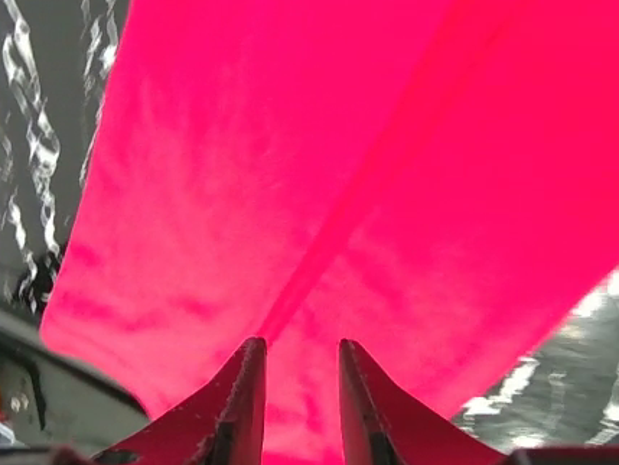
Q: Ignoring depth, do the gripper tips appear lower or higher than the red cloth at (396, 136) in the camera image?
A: lower
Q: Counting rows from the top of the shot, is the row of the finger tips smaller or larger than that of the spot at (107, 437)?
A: smaller
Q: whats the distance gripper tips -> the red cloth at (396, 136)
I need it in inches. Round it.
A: 4 inches
